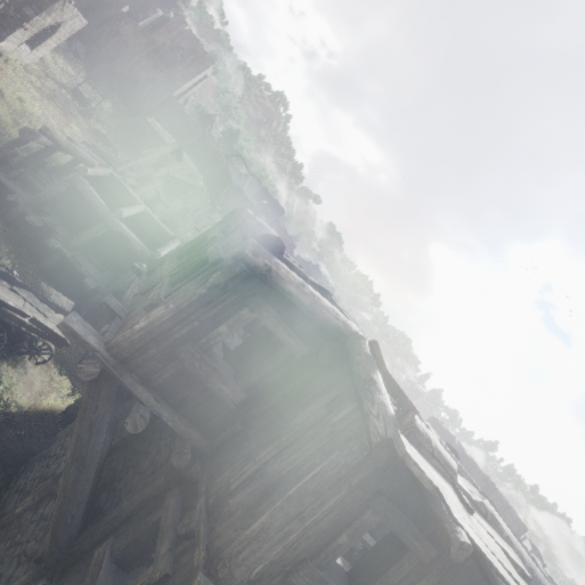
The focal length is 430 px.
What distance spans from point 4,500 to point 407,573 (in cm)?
929

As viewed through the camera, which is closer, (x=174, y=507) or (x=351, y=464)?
(x=351, y=464)

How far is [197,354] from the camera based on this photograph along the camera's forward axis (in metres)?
6.64

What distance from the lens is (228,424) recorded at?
23.5ft

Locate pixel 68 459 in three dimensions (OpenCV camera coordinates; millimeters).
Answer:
(-3324, 2440, 6779)

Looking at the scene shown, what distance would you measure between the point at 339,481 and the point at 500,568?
6.17ft

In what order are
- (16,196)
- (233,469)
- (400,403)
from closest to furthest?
(233,469) → (400,403) → (16,196)

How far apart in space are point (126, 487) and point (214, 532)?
8.48 feet

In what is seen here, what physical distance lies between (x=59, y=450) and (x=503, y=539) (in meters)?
9.85

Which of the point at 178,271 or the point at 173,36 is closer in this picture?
the point at 178,271

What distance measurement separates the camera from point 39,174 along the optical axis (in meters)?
21.3

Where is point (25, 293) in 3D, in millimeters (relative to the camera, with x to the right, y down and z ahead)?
(-8595, -58, 14223)

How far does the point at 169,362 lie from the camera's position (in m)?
6.67

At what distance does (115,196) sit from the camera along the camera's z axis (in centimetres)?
1973

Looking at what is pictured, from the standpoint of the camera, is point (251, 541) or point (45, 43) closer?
point (251, 541)

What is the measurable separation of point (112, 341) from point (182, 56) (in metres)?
48.9

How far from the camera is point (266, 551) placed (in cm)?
512

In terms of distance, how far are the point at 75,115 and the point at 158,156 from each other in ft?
53.0

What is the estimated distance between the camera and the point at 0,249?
15.5m

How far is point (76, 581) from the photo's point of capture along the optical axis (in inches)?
264

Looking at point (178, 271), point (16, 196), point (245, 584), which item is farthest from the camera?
point (16, 196)

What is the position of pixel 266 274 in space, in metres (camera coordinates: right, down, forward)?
(-0.39, -0.30, 6.55)

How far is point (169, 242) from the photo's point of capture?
774 inches
